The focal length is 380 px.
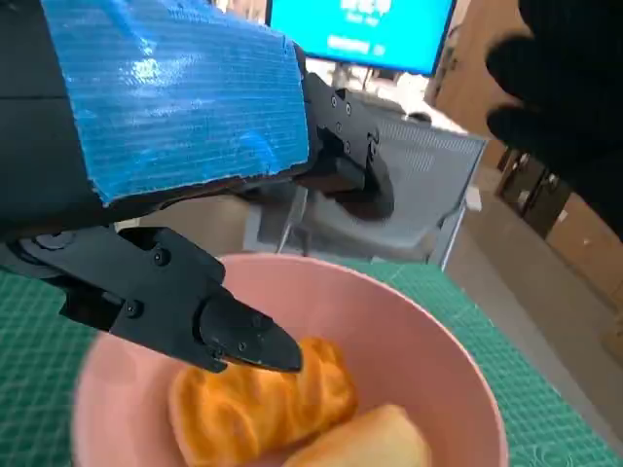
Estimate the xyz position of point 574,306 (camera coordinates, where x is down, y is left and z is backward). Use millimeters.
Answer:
(371, -1381, -1973)

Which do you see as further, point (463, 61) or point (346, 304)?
point (463, 61)

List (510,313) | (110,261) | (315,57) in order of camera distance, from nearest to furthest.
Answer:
1. (110,261)
2. (315,57)
3. (510,313)

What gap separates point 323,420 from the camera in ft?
0.727

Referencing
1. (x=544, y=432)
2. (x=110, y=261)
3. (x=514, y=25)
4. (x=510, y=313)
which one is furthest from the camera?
(x=514, y=25)

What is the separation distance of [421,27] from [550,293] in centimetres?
160.4

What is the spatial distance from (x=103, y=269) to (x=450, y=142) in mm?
902

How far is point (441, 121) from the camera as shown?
4.491 ft

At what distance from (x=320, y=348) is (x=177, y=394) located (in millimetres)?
95

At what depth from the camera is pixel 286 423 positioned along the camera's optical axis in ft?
0.689

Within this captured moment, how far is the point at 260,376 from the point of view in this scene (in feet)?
0.695

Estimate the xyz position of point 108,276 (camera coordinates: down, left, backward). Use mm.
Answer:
(9, 46, -86)

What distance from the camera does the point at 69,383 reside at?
9.93 inches

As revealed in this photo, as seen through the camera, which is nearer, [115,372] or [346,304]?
[115,372]

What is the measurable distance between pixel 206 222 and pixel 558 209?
7.475 ft

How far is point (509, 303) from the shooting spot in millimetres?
1865

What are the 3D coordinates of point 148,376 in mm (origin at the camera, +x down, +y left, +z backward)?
(75, 87, -203)

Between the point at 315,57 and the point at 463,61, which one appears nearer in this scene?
the point at 315,57

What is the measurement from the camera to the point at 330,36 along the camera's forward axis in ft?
3.577

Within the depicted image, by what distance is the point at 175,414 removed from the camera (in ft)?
0.640

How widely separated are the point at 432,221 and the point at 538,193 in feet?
7.238

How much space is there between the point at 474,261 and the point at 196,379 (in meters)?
2.235

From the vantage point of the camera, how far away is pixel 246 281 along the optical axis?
0.259 m
